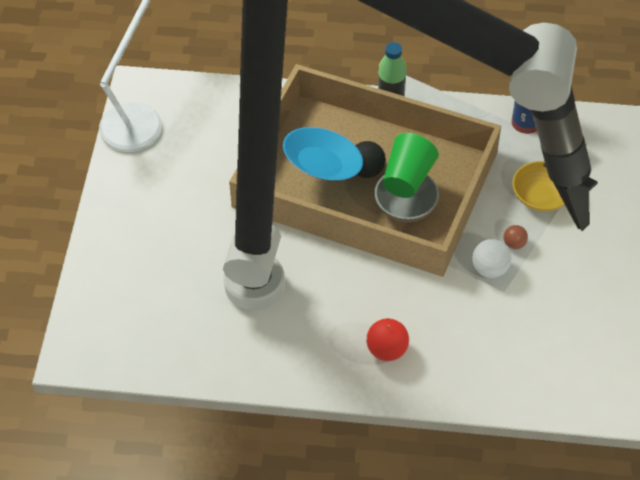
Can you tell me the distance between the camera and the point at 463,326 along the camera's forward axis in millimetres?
2386

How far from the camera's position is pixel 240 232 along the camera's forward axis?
2.272m

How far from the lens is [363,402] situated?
2301mm

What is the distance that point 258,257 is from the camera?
2310mm

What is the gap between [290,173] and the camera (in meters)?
2.578

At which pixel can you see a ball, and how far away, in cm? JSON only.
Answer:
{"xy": [371, 159], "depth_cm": 252.0}

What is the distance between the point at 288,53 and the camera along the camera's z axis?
379.3cm

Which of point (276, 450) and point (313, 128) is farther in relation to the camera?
point (276, 450)

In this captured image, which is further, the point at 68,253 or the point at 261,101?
the point at 68,253

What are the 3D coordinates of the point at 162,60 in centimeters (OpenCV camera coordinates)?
(-41.9, -47.7, 378.1)

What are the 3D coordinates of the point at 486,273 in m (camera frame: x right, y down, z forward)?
(0.282, 0.057, 2.409)

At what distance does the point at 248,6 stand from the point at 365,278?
71.6 centimetres

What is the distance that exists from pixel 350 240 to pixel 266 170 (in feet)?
1.236

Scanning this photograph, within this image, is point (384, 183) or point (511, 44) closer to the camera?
point (511, 44)

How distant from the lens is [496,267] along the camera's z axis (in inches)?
94.41

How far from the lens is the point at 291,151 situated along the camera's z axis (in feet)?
8.177

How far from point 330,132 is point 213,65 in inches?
50.67

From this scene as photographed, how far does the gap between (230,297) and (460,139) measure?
53.5cm
